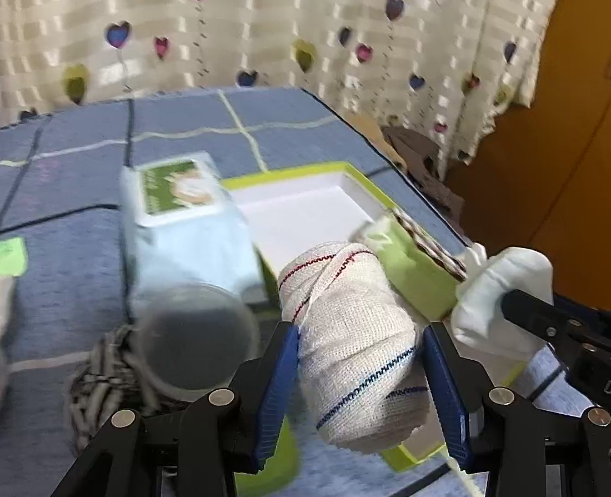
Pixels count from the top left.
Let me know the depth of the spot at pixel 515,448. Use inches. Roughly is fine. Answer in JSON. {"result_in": 2}
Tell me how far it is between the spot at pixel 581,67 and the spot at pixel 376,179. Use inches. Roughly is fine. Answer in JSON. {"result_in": 30}
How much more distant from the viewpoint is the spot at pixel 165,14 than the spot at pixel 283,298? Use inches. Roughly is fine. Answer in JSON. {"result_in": 14}
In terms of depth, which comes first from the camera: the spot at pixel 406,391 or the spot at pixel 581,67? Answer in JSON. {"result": "spot at pixel 406,391"}
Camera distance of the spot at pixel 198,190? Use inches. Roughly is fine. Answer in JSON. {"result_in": 10}
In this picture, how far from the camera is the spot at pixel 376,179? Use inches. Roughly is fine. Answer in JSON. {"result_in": 16}
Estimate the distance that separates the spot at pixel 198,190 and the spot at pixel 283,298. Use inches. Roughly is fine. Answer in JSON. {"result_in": 6}
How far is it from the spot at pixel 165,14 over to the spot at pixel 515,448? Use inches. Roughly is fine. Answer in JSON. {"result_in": 28}
